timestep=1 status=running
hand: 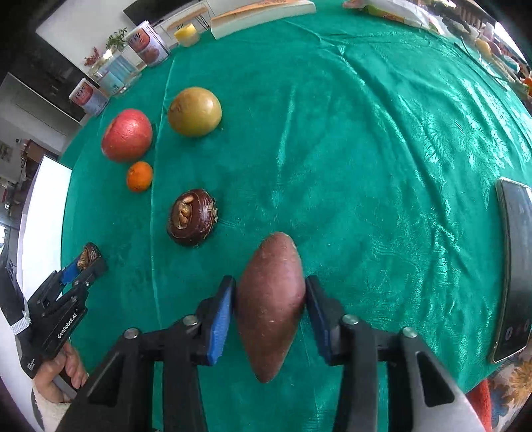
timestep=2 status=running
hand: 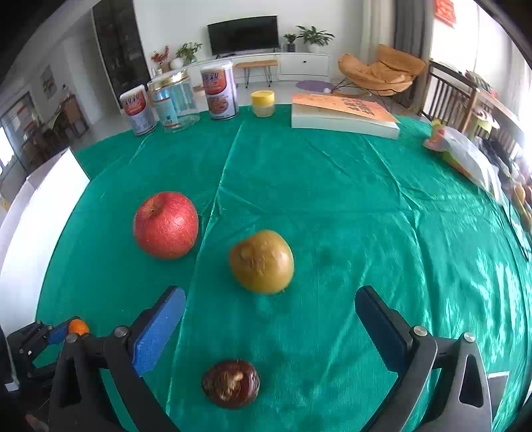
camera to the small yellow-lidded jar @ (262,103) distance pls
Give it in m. Roughly 0.344 m.
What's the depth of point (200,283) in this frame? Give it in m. Roughly 0.181 m.
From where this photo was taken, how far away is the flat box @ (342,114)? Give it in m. Roughly 0.312 m.
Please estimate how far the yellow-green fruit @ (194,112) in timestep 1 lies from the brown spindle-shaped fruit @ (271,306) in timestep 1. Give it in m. Roughly 0.163 m.
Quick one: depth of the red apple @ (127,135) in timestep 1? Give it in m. Roughly 0.166 m.
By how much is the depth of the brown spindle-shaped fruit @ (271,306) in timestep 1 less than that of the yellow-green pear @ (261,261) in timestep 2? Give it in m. 0.048 m.
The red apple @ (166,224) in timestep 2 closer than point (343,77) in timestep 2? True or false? True.
